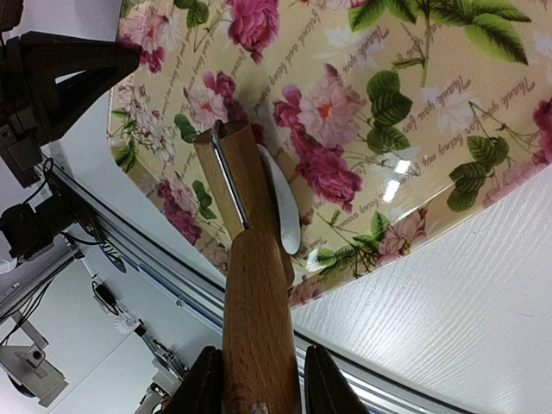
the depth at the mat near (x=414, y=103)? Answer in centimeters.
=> 10
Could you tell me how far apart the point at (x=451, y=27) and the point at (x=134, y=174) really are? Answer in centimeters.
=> 25
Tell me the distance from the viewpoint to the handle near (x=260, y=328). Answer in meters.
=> 0.09
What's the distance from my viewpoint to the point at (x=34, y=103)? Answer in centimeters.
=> 13
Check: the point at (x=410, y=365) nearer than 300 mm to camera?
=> yes
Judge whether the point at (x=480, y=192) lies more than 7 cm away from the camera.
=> yes
